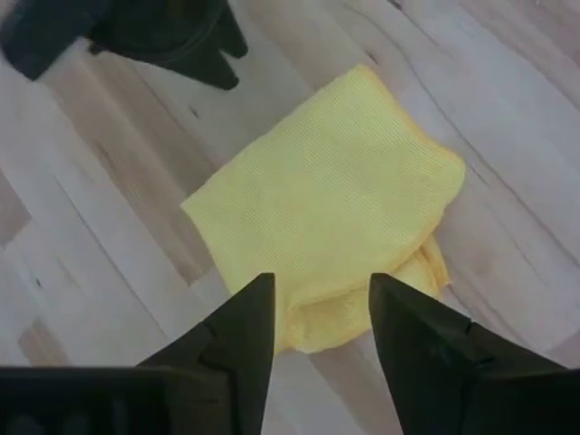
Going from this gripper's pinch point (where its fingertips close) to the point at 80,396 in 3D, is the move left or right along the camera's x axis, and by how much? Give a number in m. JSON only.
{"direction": "left", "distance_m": 0.028}

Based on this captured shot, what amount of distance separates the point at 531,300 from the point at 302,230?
15.6 centimetres

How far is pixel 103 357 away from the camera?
1.094ft

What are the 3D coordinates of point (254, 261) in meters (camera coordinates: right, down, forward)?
(-0.026, 0.032, 0.286)

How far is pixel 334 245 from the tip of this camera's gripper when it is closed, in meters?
0.164

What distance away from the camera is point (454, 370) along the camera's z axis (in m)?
0.062

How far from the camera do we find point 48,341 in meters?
0.348

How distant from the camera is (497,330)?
0.849 ft

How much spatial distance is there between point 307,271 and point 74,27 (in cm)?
19.3

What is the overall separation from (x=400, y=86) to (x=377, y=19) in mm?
51

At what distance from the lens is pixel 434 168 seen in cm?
25.9

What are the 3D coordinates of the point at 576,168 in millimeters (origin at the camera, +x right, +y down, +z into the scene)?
(181, -31, 248)

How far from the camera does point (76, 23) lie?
14.4 cm

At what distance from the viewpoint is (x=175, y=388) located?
0.037 meters

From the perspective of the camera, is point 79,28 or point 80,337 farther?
point 80,337

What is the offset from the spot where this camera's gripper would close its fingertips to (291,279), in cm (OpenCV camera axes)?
(-0.8, 2.5, 16.8)

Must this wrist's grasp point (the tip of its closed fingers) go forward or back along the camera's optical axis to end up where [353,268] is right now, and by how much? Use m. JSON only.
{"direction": "forward", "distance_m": 0.157}

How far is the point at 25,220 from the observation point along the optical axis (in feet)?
1.162

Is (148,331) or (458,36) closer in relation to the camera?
(458,36)

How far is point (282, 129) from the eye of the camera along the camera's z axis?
0.941 ft

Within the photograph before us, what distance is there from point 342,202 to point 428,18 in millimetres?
139

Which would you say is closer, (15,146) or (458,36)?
(458,36)

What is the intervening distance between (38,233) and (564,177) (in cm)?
41.8

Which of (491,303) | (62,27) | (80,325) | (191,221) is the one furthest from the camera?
(80,325)

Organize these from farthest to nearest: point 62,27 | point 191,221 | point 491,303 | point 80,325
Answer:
point 80,325 → point 191,221 → point 491,303 → point 62,27

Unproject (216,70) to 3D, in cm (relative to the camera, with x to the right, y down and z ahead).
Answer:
(-4.2, -8.5, 22.7)

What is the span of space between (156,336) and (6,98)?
0.264 m
